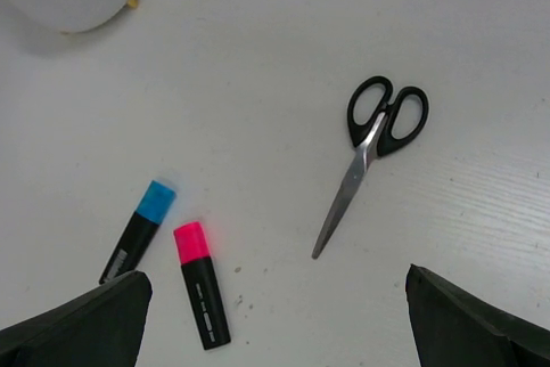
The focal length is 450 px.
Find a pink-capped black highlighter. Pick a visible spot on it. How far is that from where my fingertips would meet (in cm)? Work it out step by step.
Where the fingertips would meet: at (276, 279), depth ≈ 14.9 cm
Pink-capped black highlighter: at (197, 269), depth ≈ 36.9 cm
Forward = object depth - fingertip depth = 36.9 - 14.9 = 22.0 cm
Right of the fingertips ≈ -7.3 cm
Down from the fingertips ≈ 2.1 cm
Straight-line distance = √(forward² + right² + down²) = √(22.0² + (-7.3)² + 2.1²) = 23.3 cm
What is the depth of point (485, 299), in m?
0.32
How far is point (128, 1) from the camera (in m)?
0.46
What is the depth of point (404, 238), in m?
0.34
